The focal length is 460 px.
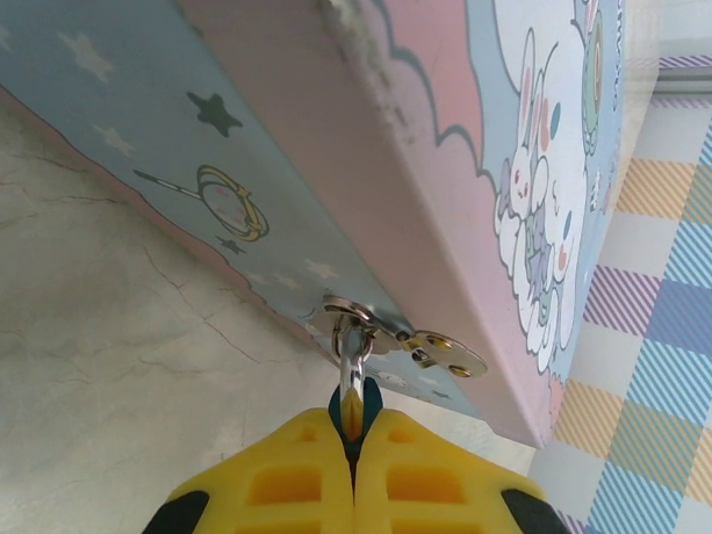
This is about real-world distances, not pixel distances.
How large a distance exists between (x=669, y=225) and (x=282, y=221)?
74.7 centimetres

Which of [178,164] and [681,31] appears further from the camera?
[681,31]

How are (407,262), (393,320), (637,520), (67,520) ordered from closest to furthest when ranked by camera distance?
(407,262) → (393,320) → (67,520) → (637,520)

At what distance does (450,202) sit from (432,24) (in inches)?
0.78

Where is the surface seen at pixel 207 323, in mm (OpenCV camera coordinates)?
(-45, 17, 138)

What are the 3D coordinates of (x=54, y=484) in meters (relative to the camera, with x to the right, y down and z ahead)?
(-0.076, 0.055, 0.112)

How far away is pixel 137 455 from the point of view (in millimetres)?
130

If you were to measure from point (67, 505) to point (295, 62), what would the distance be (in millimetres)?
131

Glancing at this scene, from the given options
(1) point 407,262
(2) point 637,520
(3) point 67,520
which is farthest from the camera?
(2) point 637,520

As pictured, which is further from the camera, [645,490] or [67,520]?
[645,490]

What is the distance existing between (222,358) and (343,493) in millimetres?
94

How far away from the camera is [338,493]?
6.2 cm

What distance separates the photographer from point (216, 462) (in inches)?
6.09

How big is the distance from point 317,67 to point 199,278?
0.10m

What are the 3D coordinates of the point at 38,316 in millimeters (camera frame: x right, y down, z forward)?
(-71, 11, 101)

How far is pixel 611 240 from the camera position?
2.253ft

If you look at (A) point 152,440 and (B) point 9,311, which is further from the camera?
(A) point 152,440

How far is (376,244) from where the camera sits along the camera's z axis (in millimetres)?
62

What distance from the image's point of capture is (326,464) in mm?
70

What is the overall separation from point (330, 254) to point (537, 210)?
4.2 centimetres

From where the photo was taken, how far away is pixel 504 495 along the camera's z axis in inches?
2.42

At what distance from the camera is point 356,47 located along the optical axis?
3.8 centimetres

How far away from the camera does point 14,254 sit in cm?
9.4
